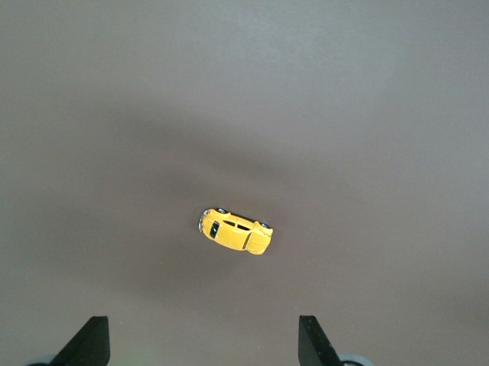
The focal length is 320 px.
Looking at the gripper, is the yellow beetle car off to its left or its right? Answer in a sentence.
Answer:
To line up with the yellow beetle car, the gripper must shift right.
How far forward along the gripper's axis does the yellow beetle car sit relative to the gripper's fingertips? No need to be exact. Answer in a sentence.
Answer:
The forward offset of the yellow beetle car from the gripper's fingertips along the tool axis is 30 centimetres.
